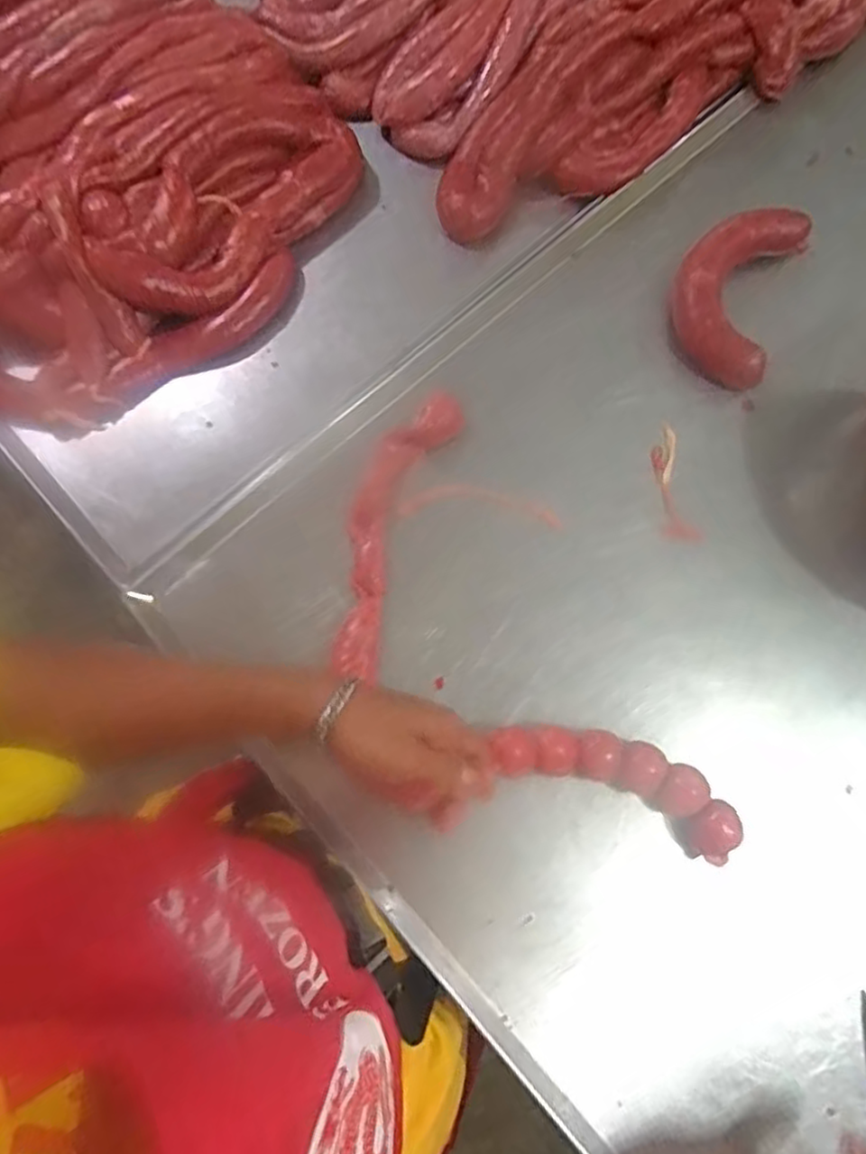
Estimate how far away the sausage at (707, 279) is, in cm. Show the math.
Edges: (785, 208), (725, 390)
Actual span ≈ 17.6 cm
Span in pixels = √((785 − 725)² + (390 − 208)²) = 192 px
Focal length ≈ 640 px
Distance = focal length × actual span ÷ span in pixels = 640 × 17.6 ÷ 192 = 58.7 cm
